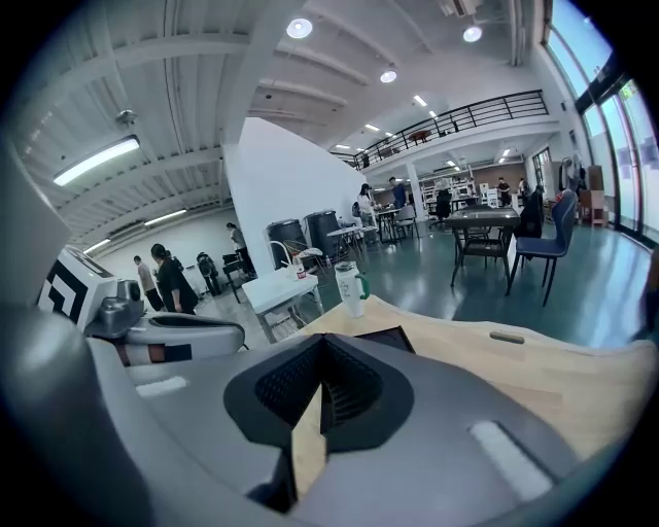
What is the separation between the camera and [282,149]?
284.3 centimetres

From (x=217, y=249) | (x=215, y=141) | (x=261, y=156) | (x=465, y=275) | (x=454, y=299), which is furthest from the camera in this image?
(x=217, y=249)

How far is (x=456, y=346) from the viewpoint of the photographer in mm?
343

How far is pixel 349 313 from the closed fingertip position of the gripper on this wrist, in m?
0.572

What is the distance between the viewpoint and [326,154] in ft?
12.409

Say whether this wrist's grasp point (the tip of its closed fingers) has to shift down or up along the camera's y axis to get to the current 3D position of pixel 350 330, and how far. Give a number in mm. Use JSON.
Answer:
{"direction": "down", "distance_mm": 218}

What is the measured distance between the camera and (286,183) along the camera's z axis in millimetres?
2867

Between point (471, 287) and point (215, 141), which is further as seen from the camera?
point (215, 141)

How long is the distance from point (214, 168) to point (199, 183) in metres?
0.705

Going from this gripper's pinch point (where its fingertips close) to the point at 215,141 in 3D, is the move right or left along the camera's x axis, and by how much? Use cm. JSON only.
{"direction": "left", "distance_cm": 170.4}

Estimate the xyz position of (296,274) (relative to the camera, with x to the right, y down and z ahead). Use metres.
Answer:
(-0.242, 0.111, 1.183)

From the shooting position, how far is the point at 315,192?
3.401 meters

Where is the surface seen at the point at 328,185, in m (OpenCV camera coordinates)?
(0.037, -1.874, 3.728)

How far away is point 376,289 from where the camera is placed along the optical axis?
1690 mm

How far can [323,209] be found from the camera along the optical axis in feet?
11.648

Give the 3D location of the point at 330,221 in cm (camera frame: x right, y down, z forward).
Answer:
(4.7, -72.6, 292.2)

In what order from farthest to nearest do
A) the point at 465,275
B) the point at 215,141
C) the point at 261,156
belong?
1. the point at 261,156
2. the point at 215,141
3. the point at 465,275

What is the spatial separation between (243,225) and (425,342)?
2307 millimetres

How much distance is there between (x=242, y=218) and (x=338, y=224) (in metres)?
1.766

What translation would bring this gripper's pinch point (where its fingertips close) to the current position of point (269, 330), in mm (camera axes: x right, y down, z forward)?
(-365, 402, 809)

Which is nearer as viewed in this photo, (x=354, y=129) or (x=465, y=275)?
(x=465, y=275)

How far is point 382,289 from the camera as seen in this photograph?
165.6 cm

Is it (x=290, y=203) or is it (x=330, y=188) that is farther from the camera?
(x=330, y=188)

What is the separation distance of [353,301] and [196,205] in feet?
16.374

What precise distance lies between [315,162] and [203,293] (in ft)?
15.989

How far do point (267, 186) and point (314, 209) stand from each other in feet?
3.718

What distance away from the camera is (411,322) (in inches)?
19.84
